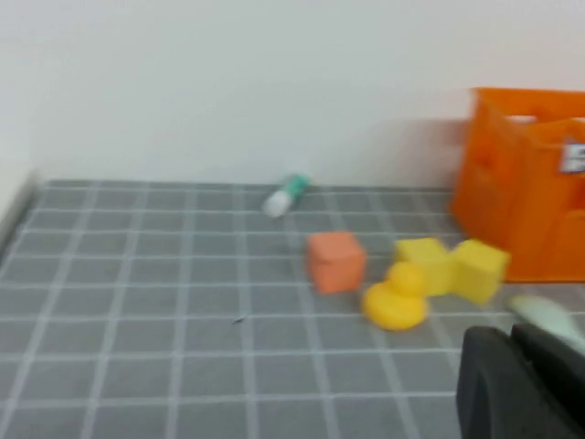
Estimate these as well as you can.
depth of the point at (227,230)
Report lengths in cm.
53.5 centimeters.
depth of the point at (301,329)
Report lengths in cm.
41.9 centimeters.
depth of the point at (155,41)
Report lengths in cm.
52.9 centimeters.
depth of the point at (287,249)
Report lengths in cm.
51.2 centimeters.
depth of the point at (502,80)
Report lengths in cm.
57.2 centimeters.
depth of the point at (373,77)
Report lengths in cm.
56.2 centimeters.
